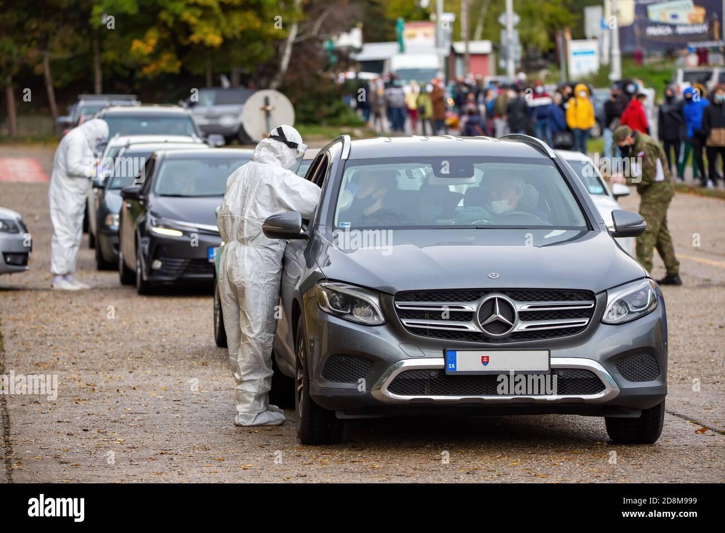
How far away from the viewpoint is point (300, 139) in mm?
8602

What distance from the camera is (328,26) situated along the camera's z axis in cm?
5638

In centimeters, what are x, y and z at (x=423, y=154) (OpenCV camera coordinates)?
(36, -66, 847)

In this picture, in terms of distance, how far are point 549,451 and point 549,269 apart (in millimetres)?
1009

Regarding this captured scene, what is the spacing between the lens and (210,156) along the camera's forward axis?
16797 mm

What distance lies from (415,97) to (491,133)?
27.6ft

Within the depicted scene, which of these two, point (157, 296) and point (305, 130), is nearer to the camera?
point (157, 296)

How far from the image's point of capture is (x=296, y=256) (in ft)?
26.6

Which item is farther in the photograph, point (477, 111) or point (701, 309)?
point (477, 111)

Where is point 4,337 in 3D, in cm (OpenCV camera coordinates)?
(-314, 62, 1262)

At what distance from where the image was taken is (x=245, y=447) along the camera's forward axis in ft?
25.5

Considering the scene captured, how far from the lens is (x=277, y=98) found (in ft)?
70.8

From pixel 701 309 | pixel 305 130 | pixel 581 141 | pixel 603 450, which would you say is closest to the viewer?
pixel 603 450

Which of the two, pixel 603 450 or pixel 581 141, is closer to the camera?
pixel 603 450

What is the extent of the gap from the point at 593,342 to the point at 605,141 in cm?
2319

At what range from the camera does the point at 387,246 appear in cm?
761

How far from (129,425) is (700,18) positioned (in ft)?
238

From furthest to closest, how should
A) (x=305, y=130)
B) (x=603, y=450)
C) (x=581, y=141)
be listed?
(x=305, y=130), (x=581, y=141), (x=603, y=450)

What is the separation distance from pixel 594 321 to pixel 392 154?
6.33 feet

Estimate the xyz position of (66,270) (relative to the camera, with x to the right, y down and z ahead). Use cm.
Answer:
(-346, 5, 1681)

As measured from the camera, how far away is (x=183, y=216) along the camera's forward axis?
15.6 metres

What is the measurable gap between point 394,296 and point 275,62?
4926 cm

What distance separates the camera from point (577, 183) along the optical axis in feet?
27.3
